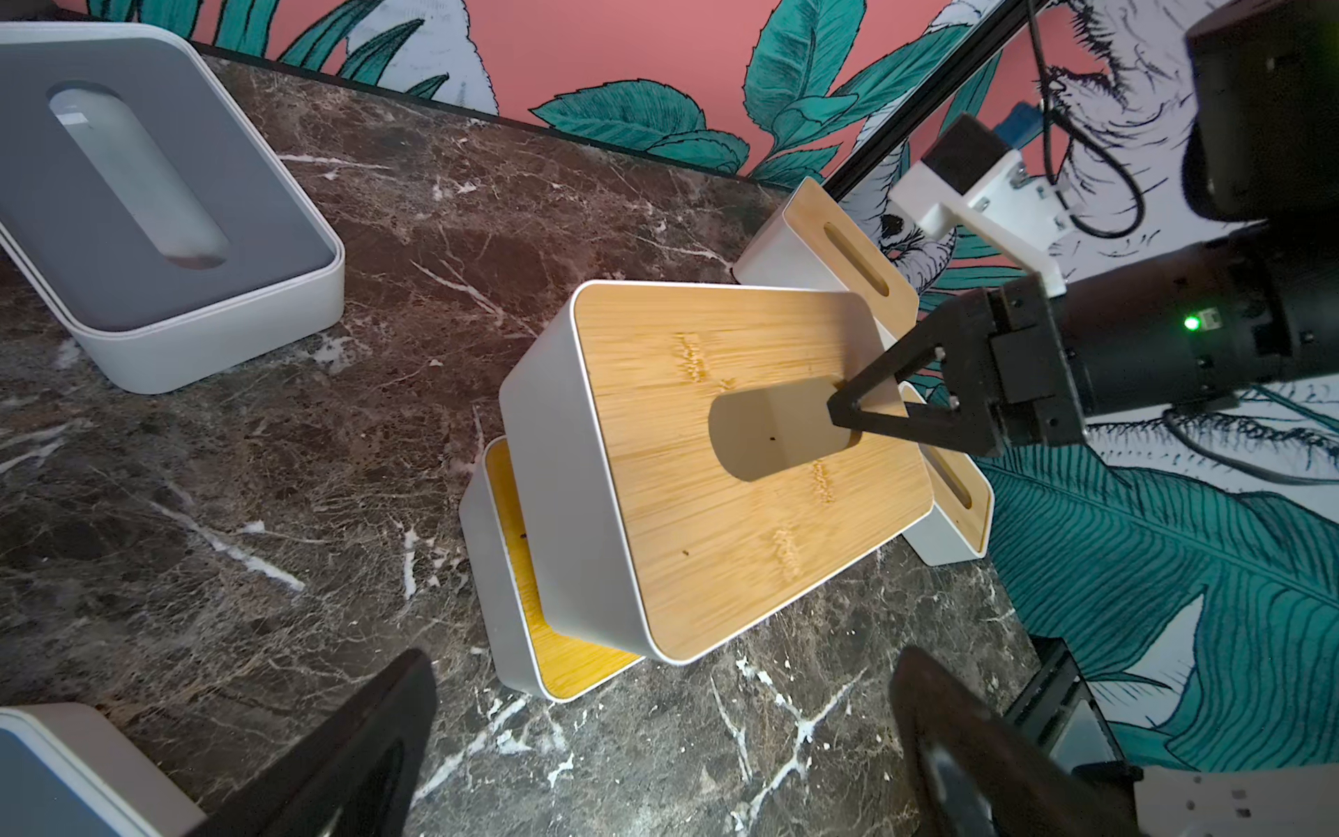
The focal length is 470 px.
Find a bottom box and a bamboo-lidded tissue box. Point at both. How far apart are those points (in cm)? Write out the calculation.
Bottom box: at (546, 664), depth ~ 22.0 cm
Bamboo-lidded tissue box: at (699, 495), depth ~ 17.6 cm
Difference across the image ~ 10.7 cm
Depth difference = 22.0 - 17.6 = 4.4 cm
Distance = sqrt(difference across the image**2 + depth difference**2) = sqrt(10.7**2 + 4.4**2) = 11.6 cm
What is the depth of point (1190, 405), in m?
0.19
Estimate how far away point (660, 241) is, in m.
0.54
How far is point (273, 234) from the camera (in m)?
0.27
